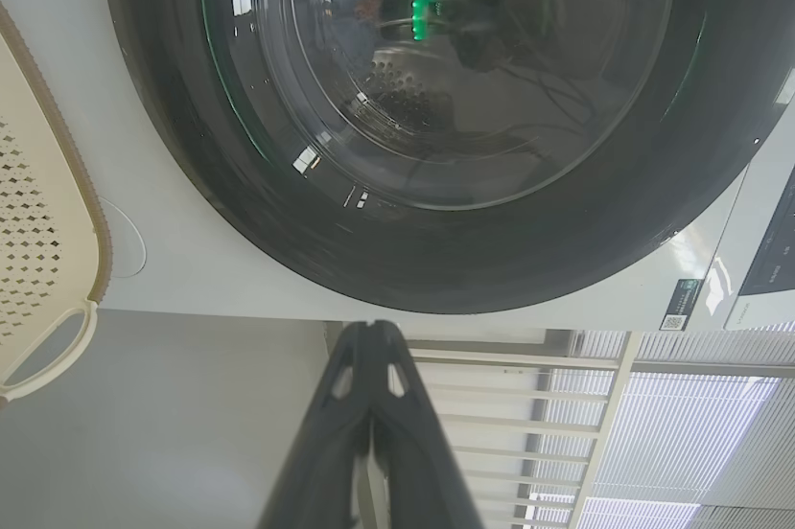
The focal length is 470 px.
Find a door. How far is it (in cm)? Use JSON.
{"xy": [442, 252], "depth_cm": 39.5}
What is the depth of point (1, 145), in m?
0.379
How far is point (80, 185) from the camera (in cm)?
40.5
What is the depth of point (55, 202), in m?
0.410
